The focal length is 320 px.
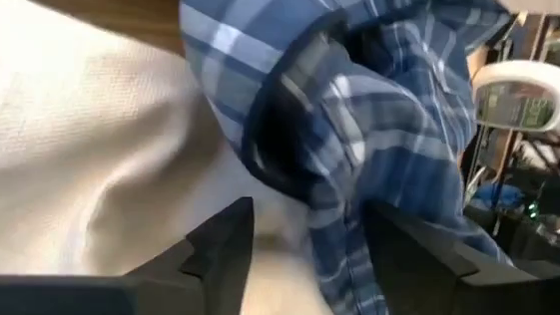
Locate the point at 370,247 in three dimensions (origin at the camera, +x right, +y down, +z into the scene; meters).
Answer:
(0.027, 0.027, 0.097)

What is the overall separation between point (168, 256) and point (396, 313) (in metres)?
0.059

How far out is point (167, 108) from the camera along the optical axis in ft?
0.318

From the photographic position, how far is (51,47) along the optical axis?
0.258 feet

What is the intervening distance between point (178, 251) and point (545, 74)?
0.633 meters

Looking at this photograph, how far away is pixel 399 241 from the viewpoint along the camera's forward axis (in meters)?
0.079

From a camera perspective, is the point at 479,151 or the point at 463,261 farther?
the point at 479,151

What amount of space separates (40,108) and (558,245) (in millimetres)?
812

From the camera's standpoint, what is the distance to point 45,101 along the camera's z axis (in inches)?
3.02

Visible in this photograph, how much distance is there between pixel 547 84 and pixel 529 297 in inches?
23.73

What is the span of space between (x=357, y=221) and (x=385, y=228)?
0.073ft

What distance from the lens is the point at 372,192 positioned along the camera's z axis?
10.4 centimetres

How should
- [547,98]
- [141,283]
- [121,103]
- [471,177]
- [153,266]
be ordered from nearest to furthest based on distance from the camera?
[141,283]
[153,266]
[121,103]
[547,98]
[471,177]

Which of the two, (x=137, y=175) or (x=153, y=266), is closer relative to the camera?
(x=153, y=266)

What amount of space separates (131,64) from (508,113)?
24.64 inches

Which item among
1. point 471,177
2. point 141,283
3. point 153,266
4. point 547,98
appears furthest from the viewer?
point 471,177

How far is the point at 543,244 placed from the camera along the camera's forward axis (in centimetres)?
61.3

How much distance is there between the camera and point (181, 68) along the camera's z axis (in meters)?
0.099

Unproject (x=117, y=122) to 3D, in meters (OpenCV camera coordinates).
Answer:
(-0.044, -0.010, 0.088)

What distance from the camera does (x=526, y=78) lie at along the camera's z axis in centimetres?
50.3

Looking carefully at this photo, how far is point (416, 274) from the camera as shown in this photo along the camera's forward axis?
71 millimetres

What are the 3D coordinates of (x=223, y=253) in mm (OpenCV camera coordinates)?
(-12, 20, 68)
